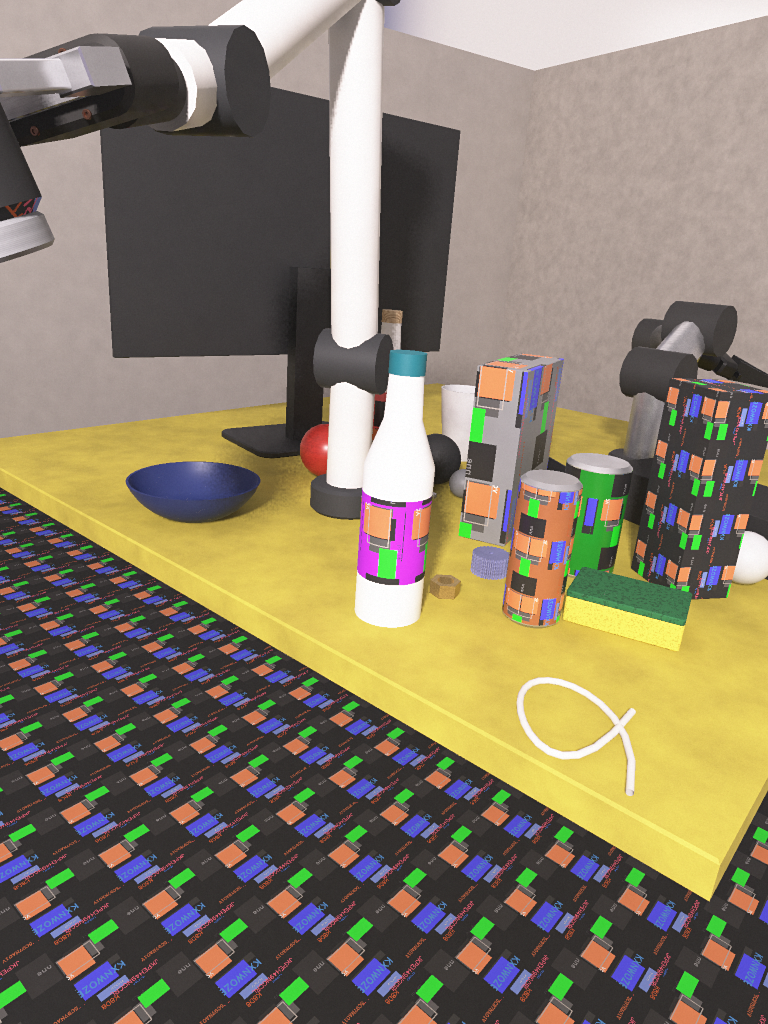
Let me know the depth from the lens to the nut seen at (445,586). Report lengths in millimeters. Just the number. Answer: 667
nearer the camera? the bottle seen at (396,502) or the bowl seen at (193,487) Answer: bottle
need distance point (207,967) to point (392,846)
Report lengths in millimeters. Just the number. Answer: 464
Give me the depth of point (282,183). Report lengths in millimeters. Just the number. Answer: 1045
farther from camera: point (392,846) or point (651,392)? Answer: point (392,846)
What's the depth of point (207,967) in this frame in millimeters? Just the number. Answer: 1302
